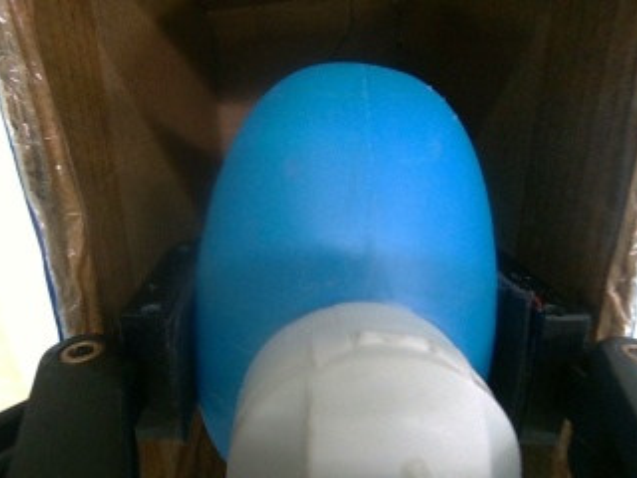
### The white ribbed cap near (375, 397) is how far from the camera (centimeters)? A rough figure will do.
About 5 cm

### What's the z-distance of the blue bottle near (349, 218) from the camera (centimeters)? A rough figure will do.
About 7 cm

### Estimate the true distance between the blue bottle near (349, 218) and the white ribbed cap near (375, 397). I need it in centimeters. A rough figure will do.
About 3 cm

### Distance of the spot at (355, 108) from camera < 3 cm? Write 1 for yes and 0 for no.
0

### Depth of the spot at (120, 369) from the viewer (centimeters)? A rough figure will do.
About 6 cm

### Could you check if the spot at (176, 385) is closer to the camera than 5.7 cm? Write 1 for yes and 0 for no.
0

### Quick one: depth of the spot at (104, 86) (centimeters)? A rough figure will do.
About 9 cm

